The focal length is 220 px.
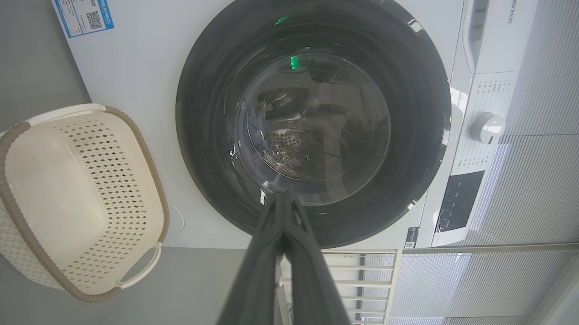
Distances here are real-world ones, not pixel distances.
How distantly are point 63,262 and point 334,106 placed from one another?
58.4cm

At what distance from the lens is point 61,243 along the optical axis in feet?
1.27

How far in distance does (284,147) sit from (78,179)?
42.8 centimetres

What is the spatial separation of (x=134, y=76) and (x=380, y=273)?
1.75 metres

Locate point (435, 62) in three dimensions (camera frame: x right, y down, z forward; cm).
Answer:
(22.1, -16.9, 32.6)

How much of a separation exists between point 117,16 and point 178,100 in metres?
0.18

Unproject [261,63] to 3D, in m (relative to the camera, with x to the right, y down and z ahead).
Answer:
(-0.050, -0.194, 0.384)

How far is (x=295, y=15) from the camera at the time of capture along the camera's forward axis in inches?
12.85

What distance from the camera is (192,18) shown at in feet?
1.18

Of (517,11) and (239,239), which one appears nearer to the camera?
(517,11)

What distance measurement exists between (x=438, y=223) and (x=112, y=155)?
0.69 metres

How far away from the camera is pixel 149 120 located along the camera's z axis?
17.58 inches

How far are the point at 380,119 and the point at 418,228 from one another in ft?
0.82

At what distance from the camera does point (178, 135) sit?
1.367 feet

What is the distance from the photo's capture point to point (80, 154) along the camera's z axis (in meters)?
0.42

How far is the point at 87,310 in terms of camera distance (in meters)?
0.43

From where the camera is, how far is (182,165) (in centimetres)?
48.0

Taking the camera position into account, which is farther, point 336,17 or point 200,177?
point 200,177

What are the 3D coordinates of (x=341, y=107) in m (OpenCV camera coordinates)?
(0.099, -0.128, 0.425)

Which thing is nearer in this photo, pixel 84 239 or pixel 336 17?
pixel 336 17

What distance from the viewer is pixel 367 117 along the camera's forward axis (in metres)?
0.42
